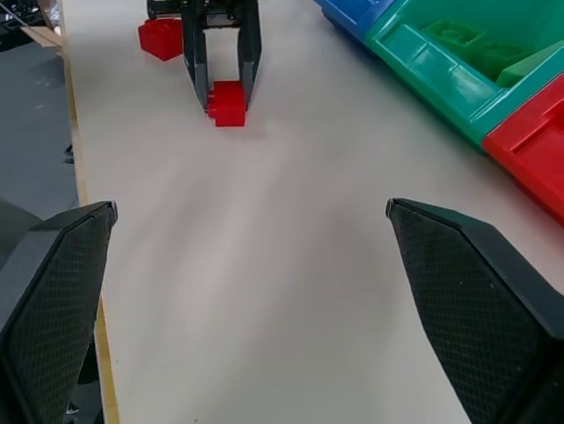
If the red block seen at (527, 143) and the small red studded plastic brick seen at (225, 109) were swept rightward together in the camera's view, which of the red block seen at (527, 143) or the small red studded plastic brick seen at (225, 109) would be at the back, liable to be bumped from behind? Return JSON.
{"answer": "the small red studded plastic brick"}
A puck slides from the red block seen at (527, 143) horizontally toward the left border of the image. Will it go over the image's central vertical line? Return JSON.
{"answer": "yes"}
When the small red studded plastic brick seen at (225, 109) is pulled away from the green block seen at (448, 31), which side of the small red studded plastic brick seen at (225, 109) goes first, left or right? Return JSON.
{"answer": "left"}
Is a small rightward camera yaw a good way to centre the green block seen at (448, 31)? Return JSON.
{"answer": "yes"}
